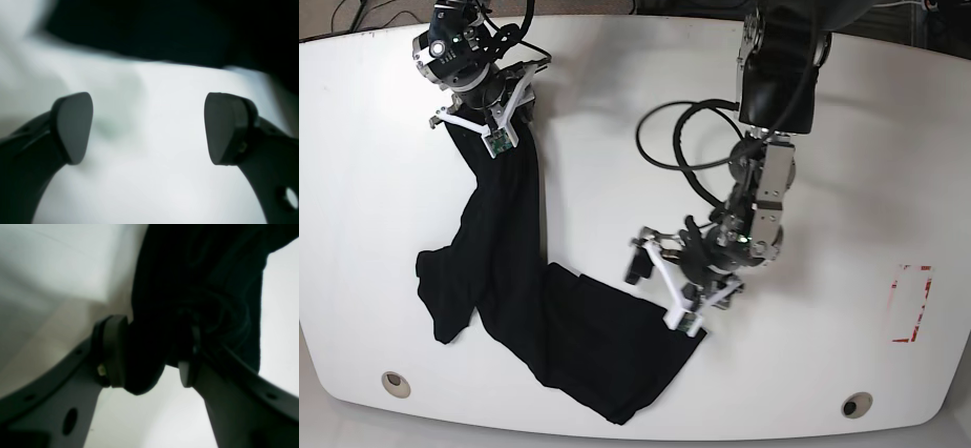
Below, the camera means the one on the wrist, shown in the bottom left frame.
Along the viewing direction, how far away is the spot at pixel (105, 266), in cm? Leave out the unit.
14.2
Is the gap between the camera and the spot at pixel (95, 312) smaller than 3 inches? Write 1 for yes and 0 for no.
0
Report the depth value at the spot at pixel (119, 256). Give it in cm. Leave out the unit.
14.3
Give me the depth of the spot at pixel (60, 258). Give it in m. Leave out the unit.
0.137
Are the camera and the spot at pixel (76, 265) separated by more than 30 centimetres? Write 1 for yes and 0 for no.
0
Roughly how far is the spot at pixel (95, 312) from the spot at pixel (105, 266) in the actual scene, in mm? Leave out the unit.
40
